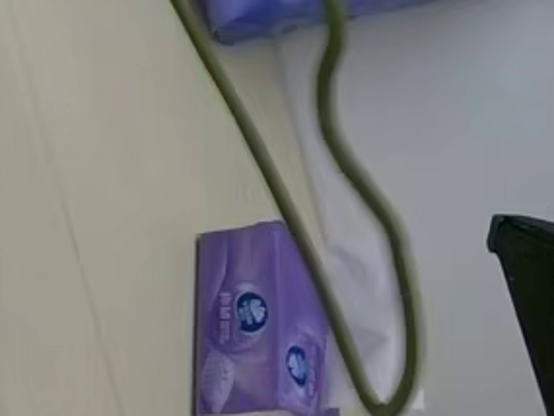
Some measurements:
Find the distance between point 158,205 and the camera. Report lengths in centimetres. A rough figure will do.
44
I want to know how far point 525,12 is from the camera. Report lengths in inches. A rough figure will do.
25
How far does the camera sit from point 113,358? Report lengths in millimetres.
369
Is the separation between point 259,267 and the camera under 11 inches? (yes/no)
No.
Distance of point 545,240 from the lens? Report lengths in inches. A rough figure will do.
4
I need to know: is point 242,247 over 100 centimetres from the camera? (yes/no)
No.
